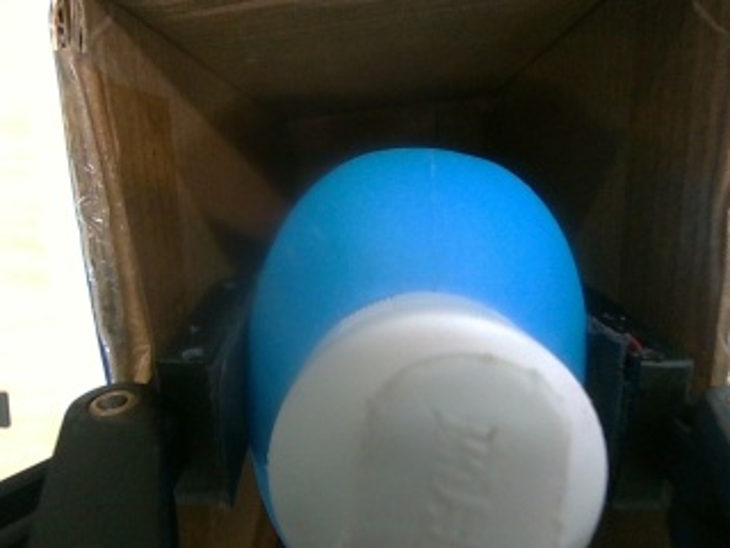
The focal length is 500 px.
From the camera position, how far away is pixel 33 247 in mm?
261

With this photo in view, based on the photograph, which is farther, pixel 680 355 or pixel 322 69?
pixel 322 69

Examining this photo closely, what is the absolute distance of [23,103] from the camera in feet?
0.815

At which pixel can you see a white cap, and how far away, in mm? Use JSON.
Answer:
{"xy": [436, 430], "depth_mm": 57}

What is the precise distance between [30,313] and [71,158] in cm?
24.4

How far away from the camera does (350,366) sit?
0.058 m

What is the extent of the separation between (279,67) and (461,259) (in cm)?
7.1

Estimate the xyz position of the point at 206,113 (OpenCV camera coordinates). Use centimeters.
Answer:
(-3.3, -3.4, 10.3)

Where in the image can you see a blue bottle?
[414, 284]

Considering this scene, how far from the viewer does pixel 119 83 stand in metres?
0.079

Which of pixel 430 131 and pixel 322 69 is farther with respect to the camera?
pixel 430 131

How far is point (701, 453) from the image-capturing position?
65mm

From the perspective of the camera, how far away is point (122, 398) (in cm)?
6.8

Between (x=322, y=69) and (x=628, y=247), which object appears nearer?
(x=628, y=247)

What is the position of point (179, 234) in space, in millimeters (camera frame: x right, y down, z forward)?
(-31, -7, 82)

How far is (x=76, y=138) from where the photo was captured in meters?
0.072

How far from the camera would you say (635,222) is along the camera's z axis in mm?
99

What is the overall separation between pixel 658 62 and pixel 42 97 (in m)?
0.273

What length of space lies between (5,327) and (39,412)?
0.171ft
